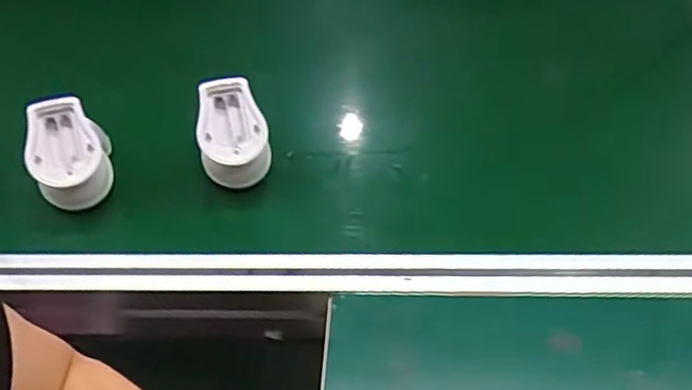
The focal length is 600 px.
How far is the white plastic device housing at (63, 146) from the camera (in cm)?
55.0
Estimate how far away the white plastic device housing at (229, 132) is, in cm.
55.5
